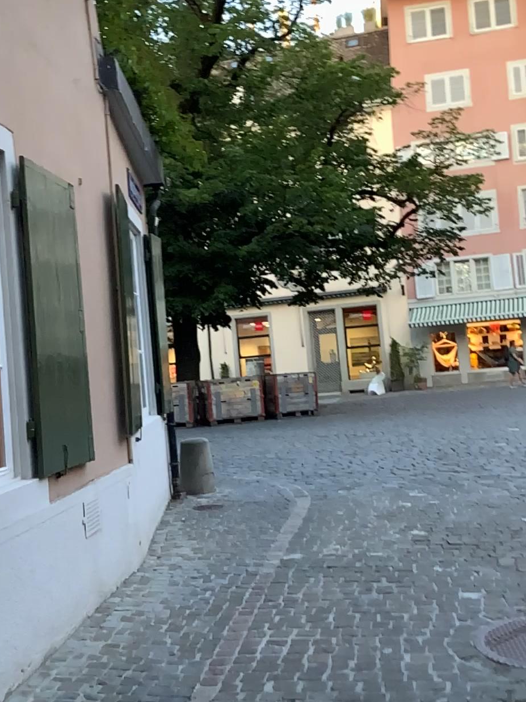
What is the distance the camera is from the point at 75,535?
4.57 meters

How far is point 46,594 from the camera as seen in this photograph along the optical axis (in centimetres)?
414

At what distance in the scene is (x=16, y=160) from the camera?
13.7 feet

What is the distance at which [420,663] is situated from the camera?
3.70 metres

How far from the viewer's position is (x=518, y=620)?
4052 mm

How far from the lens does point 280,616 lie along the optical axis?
4412 mm

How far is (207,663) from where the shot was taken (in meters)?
3.88

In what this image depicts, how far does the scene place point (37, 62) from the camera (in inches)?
182
